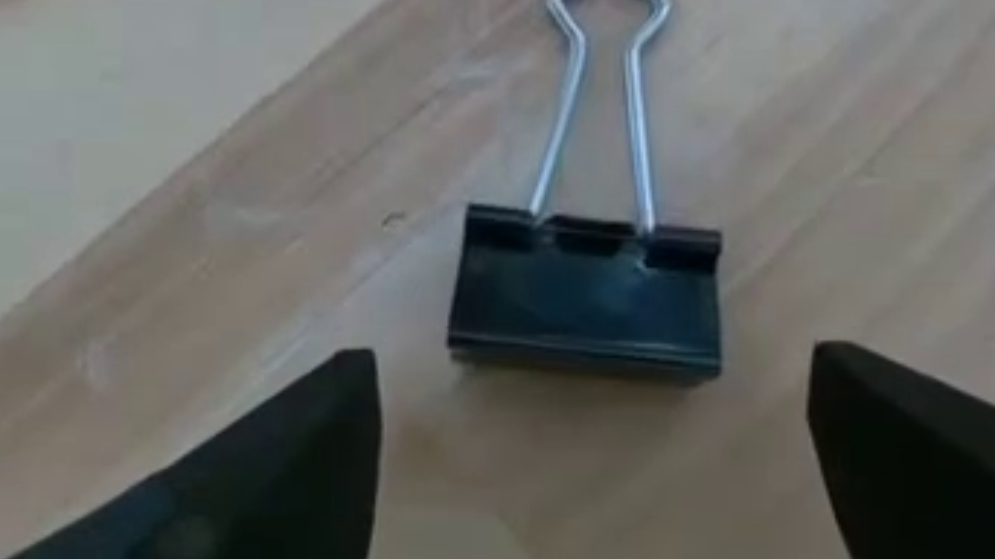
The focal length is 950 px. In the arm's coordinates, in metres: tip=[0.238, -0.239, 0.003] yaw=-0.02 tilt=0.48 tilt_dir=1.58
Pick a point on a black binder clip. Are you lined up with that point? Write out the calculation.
Black binder clip: at (583, 289)
Spot straight below the gripper: (589, 374)
Gap right in the image ≈ 0.000 m
Gap up in the image ≈ 0.010 m
Image right, in the arm's axes = (cos(yaw), sin(yaw)) = (cos(-0.02), sin(-0.02)) = (1.000, -0.020)
Image up, in the arm's axes = (-sin(yaw), cos(yaw)) = (0.020, 1.000)
Move = gap right * image right + gap up * image up = 0.000 * (1.000, -0.020) + 0.010 * (0.020, 1.000) = (0.000, 0.010) m
Goal = tip + move = (0.238, -0.239) + (0.000, 0.010) = (0.238, -0.229) m
Length of the move = sqrt(0.000^2 + 0.010^2) = 0.010 m
Lined up (within 0.02 m)? 0.010 < 0.02, so yes
